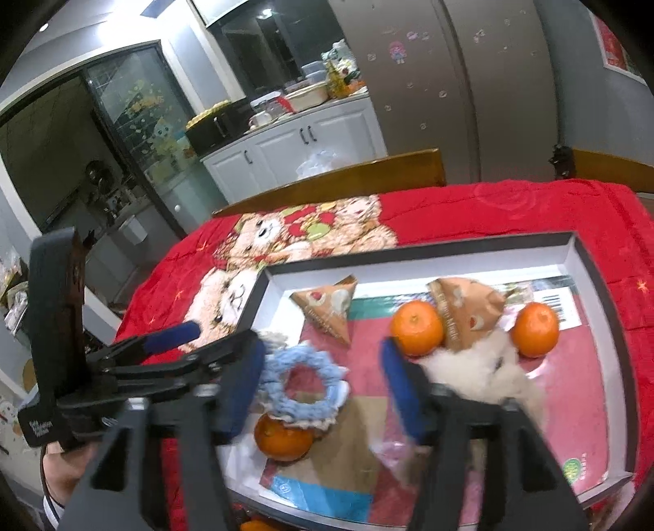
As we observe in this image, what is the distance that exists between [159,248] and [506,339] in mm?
2944

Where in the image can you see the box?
[589,262]

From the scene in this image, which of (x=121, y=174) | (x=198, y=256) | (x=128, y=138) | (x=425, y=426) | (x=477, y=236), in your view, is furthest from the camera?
(x=121, y=174)

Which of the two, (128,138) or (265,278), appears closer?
(265,278)

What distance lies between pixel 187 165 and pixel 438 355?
6.884 feet

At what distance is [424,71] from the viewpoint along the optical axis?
67.8 cm

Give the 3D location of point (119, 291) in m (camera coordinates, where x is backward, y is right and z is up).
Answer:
(-2.563, -2.763, -0.219)

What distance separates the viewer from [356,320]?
20.9 cm

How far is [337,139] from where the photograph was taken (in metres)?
1.325

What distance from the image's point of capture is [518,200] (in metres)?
0.230

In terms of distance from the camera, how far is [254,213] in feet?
1.474

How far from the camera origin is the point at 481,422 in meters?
0.061

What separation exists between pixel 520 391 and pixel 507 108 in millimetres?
1164

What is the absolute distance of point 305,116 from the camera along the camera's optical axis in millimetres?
1263

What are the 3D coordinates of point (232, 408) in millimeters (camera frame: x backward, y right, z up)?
(-72, -31, -45)

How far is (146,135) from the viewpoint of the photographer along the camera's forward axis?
1236 mm

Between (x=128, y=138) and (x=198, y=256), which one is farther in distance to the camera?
(x=128, y=138)

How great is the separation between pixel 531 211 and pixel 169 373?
357 mm
